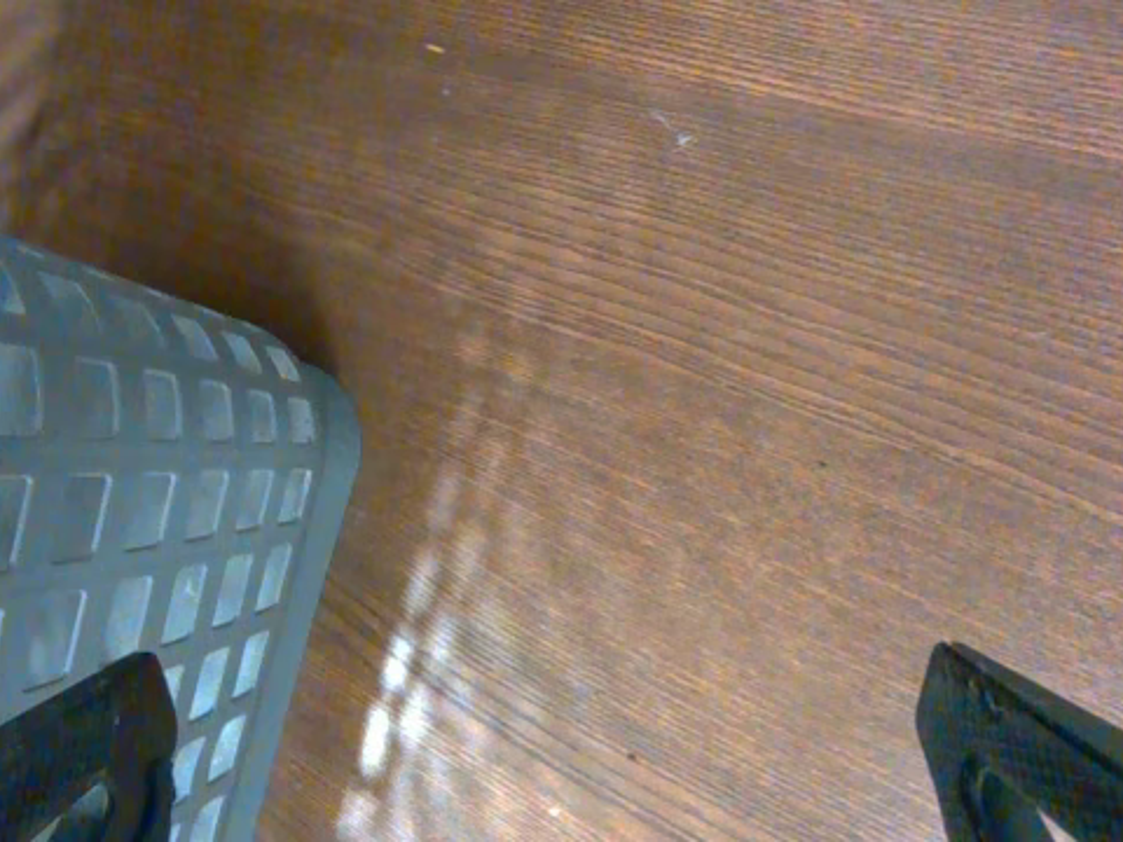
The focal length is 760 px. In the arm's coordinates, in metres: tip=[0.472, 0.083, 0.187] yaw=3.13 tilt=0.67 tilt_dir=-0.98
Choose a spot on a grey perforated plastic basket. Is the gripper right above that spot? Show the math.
Grey perforated plastic basket: at (78, 464)
Where the gripper would land: (770, 560)
Error right in the image ≈ -0.154 m
Error up in the image ≈ 0.031 m
Image right, in the arm's axes = (cos(yaw), sin(yaw)) = (cos(3.13), sin(3.13)) = (-1.000, 0.012)
Image up, in the arm's axes = (-sin(yaw), cos(yaw)) = (-0.012, -1.000)
Move = error right × image right + error up × image up = -0.154 × (-1.000, 0.012) + 0.031 × (-0.012, -1.000) = (0.154, -0.033) m
Target = tip + move = (0.472, 0.083) + (0.154, -0.033) = (0.626, 0.050) m
Distance to move = √(0.154² + (-0.033)²) = 0.157 m
Lined up (within 0.02 m)? 0.157 ≥ 0.02, so no
